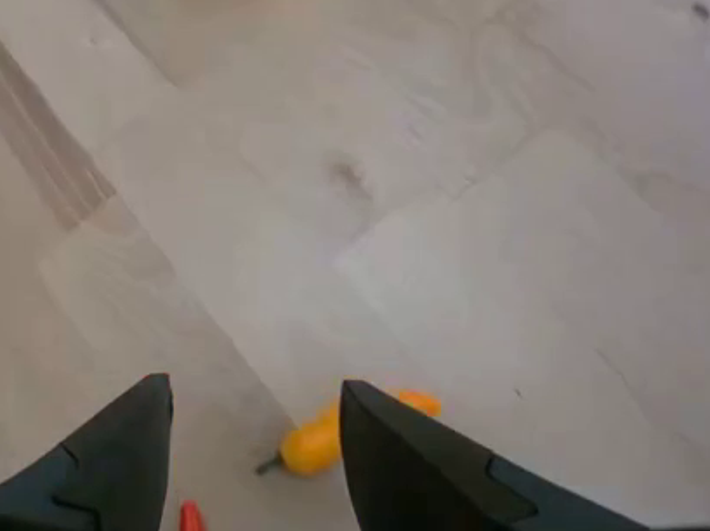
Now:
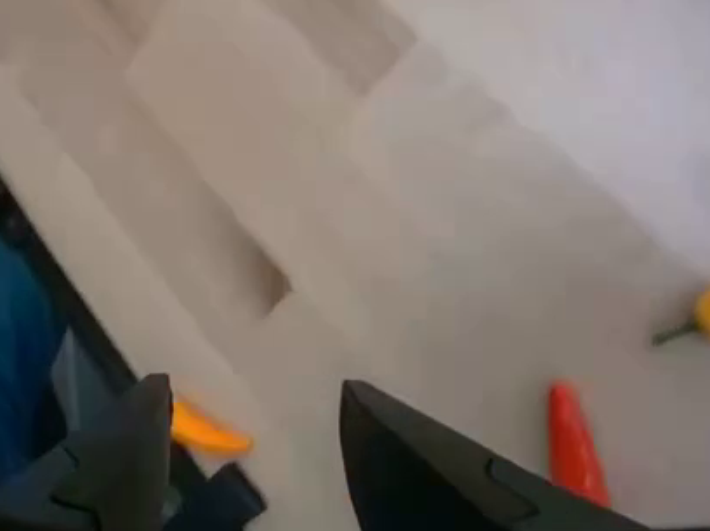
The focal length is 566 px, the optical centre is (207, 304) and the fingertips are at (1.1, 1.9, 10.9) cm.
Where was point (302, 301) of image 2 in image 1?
out of view
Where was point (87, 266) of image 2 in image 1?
out of view
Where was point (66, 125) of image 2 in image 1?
out of view
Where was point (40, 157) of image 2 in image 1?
out of view
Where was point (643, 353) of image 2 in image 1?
[249, 482]
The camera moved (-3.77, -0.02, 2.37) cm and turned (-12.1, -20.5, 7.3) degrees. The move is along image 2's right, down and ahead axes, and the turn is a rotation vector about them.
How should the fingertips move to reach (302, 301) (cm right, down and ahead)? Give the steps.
Same point in image 1: out of view, so can't triangulate
Depth ≈ 22.2 cm
Right of the camera = (x − centre x) × depth ÷ focal length = (302 − 207) × 22.2 ÷ 566 = 3.7 cm
Down from the camera = (y − centre y) × depth ÷ focal length = (301 − 304) × 22.2 ÷ 566 = -0.1 cm
From the fingertips = (right, down, depth) − fingertips = (3.7, -0.1, 22.2) − (1.1, 1.9, 10.9) = (2.6, -2.0, 11.3) cm
Between the fingers? no
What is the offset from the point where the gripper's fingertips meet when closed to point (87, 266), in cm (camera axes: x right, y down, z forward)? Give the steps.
Same point in image 1: out of view, so can't triangulate
Depth ≈ 28.5 cm
Right of the camera = (x − centre x) × depth ÷ focal length = (87 − 207) × 28.5 ÷ 566 = -6.0 cm
Down from the camera = (y − centre y) × depth ÷ focal length = (266 − 304) × 28.5 ÷ 566 = -1.9 cm
From the fingertips = (right, down, depth) − fingertips = (-6.0, -1.9, 28.5) − (1.1, 1.9, 10.9) = (-7.1, -3.8, 17.6) cm
Between the fingers? no
